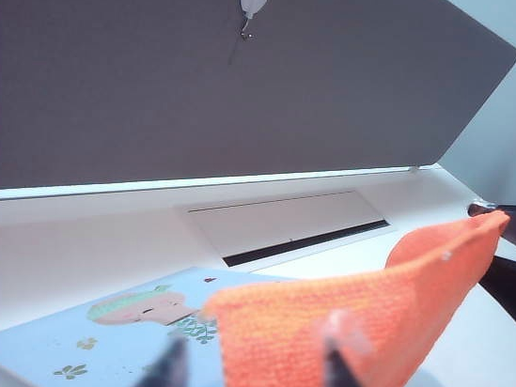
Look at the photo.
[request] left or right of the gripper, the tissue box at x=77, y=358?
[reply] It's left for the tissue box at x=77, y=358.
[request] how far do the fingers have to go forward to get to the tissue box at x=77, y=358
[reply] 10.1 cm forward.
